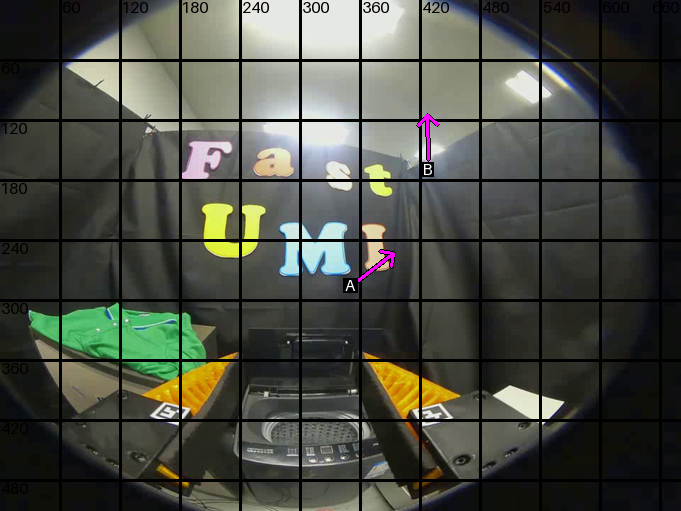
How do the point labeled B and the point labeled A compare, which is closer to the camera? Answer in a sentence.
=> Between the point labeled B and the point labeled A, the one more in the foreground is the point labeled A.
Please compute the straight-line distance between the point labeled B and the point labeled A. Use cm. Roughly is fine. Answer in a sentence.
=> The straight-line distance between the point labeled B and the point labeled A is 247 centimeters.
